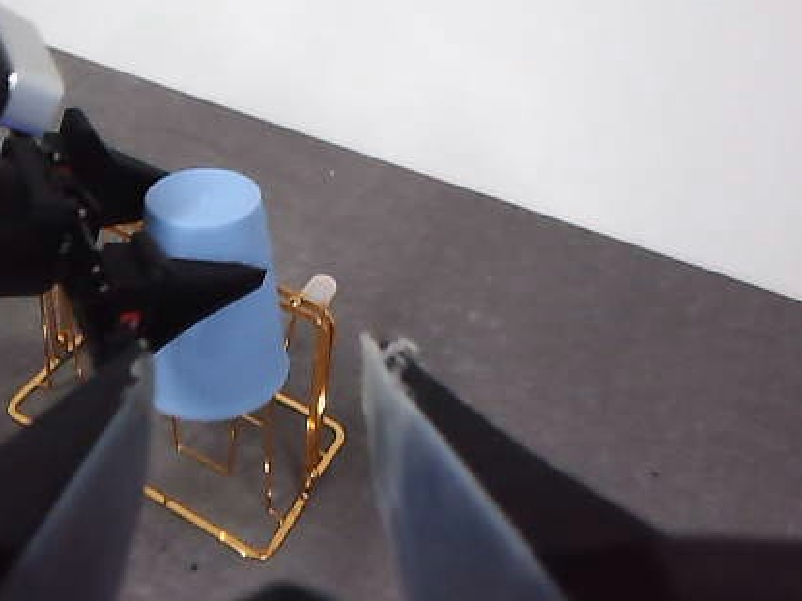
**Question:** Along the direction of approach, how far does the held cup at x=221, y=364 lie ahead of the tips? Give it in centimeters. Number only.
**Answer:** 25.3

**Question:** Is 20 cm more than the distance from the fingertips to the rack at x=321, y=379?
**Answer:** no

**Question:** Check: the held cup at x=221, y=364 lies to the left of the end effector?
**Answer:** yes

